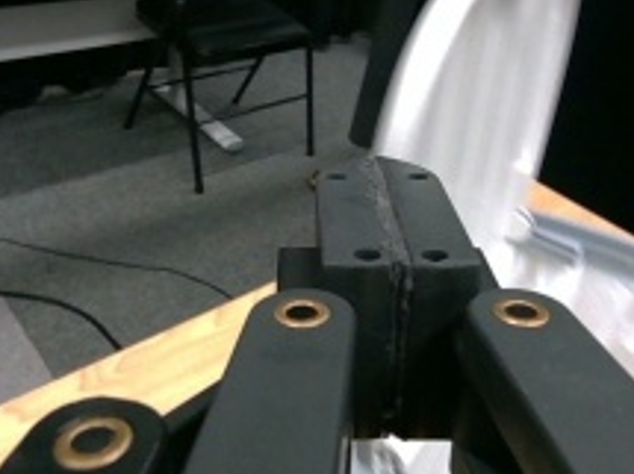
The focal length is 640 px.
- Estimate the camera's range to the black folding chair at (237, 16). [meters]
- 1.849 m
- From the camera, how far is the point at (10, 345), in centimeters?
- 134.5 cm
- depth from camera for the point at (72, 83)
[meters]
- 2.229 m
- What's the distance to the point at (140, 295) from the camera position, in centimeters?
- 150.6 cm
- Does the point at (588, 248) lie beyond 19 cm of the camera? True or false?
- true
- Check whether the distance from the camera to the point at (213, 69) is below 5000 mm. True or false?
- true
